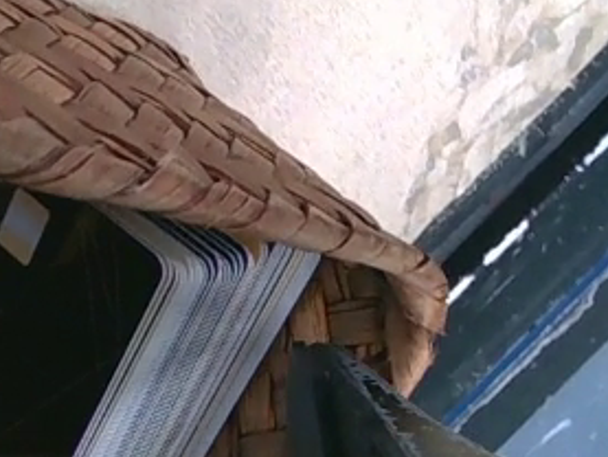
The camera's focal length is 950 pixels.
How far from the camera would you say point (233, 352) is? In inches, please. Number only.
6.2
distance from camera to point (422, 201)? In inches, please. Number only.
11.0
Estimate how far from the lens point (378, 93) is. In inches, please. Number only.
9.4
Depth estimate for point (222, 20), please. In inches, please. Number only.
7.6
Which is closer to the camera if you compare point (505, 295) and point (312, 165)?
point (312, 165)
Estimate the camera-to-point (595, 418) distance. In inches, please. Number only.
17.8
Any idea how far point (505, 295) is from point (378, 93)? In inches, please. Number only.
4.8
